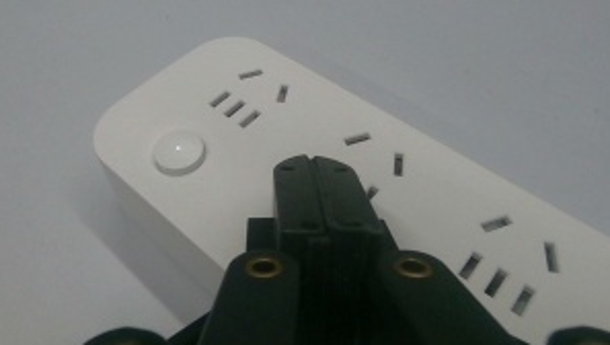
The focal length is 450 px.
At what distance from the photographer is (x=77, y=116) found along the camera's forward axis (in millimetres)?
174

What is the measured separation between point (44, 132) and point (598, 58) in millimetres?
234

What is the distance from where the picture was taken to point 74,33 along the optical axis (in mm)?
204

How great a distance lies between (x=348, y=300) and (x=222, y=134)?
0.231 feet

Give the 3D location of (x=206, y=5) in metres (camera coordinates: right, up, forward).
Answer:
(-0.050, 0.084, 0.219)

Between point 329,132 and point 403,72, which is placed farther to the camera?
point 403,72

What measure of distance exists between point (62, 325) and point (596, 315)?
13.8 centimetres

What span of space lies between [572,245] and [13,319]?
0.155m

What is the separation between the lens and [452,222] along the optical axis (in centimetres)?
11.7

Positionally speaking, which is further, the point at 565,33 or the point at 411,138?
the point at 565,33

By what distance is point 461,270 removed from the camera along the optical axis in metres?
0.110

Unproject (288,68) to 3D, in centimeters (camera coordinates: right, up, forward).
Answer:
(-0.6, 3.4, 14.8)

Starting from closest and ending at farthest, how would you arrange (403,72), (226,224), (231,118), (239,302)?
1. (239,302)
2. (226,224)
3. (231,118)
4. (403,72)

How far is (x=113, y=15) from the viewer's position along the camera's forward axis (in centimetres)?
21.3

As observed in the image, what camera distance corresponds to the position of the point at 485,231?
0.381 ft

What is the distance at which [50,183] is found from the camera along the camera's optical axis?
154 millimetres

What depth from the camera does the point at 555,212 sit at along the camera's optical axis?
0.120 metres

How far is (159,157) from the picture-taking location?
12.2 centimetres

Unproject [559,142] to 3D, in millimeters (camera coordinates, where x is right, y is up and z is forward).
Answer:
(94, 11, 175)

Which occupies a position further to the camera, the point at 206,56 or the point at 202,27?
the point at 202,27

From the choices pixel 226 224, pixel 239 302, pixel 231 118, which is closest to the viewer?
pixel 239 302

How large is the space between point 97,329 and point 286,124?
83mm
